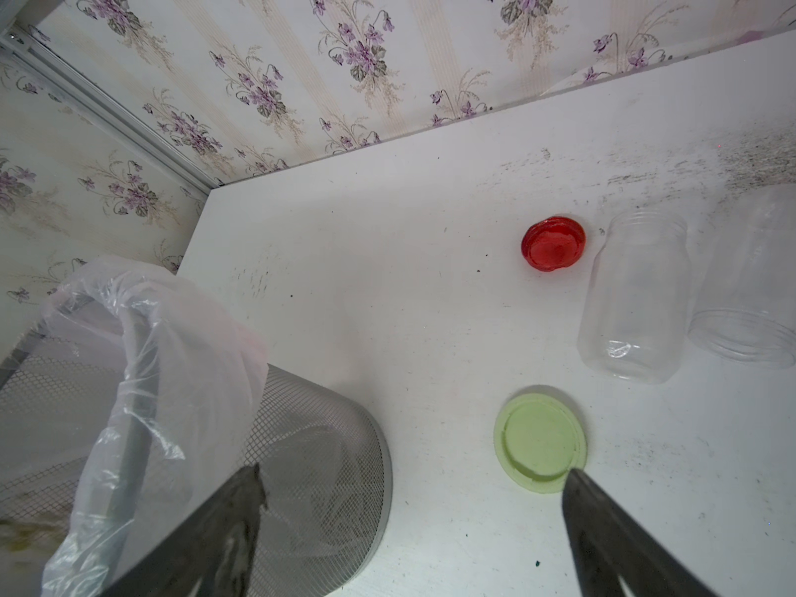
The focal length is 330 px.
On which side, left or right, of the fingers is the pale green lid at [539, 434]? Use a full sentence.
To grasp the pale green lid at [539, 434], the jaws have to slide right.

tcp to the pale green lid at [539, 434] along the approach axis, how far
A rough figure will do. Use a full sentence.
In the gripper's forward direction, the gap from the tips to the pale green lid at [539, 434] measures 16 centimeters.

Should the TCP slide left or right to align with the red lid at [552, 243]? Use a full sentence.
To bring the tool in line with the red lid at [552, 243], nudge it right.

How much reach is still needed along the approach axis to get level with the red lid at [552, 243]? A rough figure will do. Use a full sentence.
The gripper's remaining advance to be level with the red lid at [552, 243] is 30 centimeters.

